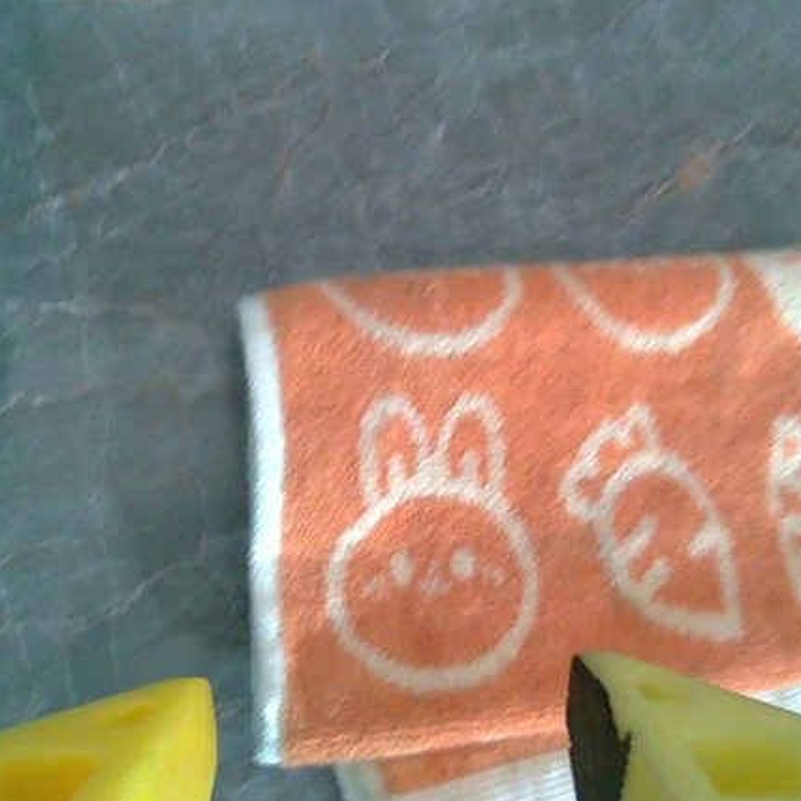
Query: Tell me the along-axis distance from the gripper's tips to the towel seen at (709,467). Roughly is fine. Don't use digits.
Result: ninety-six millimetres
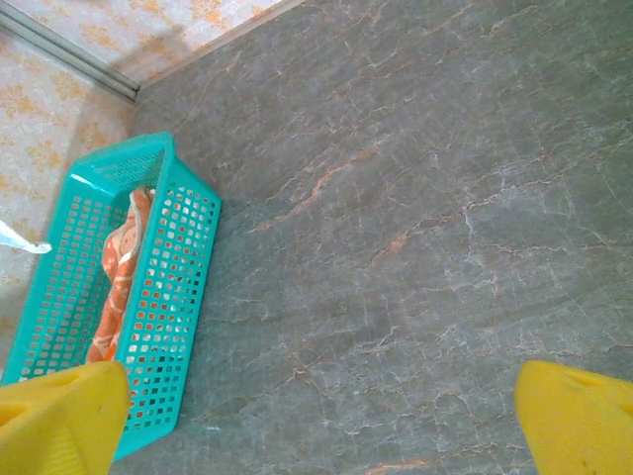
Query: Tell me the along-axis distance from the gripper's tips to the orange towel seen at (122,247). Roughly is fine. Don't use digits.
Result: three hundred twenty-nine millimetres
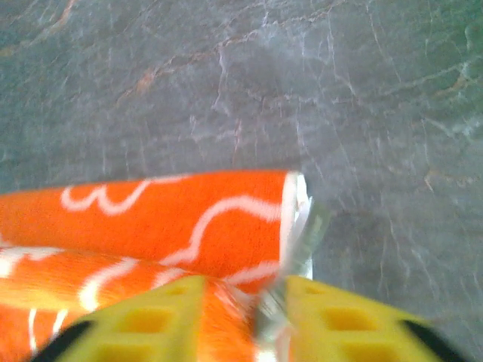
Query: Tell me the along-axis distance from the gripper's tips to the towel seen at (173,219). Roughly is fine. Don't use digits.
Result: eighty-two millimetres
